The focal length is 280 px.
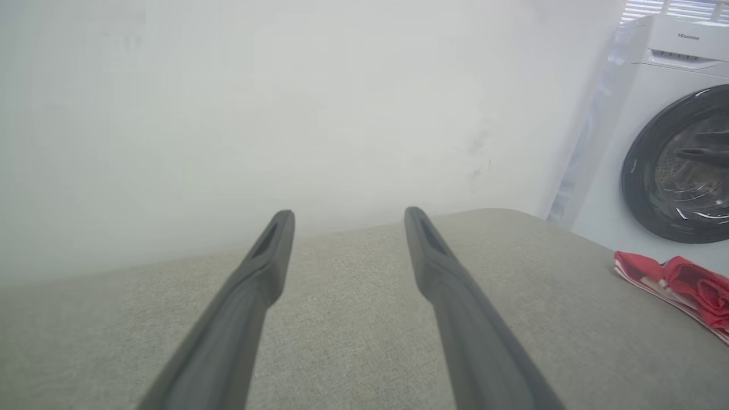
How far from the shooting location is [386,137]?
24.01 inches

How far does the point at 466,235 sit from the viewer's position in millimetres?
459

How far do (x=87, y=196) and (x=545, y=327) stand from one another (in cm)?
62.1

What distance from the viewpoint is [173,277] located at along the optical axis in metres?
0.303

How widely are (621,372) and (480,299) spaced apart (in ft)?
0.973

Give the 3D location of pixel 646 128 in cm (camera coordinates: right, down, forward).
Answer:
(84.5, -19.8, 80.4)

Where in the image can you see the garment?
[678, 285]

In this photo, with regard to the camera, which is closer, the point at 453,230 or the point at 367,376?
the point at 367,376

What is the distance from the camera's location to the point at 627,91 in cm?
80.9

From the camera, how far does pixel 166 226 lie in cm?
46.3

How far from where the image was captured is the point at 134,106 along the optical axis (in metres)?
0.389

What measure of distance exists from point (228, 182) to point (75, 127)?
0.700 feet

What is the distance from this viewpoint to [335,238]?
41.6 cm

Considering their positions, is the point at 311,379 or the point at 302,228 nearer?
the point at 311,379

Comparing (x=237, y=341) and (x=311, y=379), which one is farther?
(x=311, y=379)

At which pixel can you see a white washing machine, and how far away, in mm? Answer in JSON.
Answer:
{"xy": [678, 132], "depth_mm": 779}

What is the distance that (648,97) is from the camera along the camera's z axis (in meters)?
0.790

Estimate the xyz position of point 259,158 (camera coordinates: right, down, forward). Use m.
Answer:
(-0.187, -0.064, 0.498)

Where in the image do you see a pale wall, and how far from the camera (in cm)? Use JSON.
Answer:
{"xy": [285, 114], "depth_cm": 49.2}

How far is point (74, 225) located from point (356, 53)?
0.534m
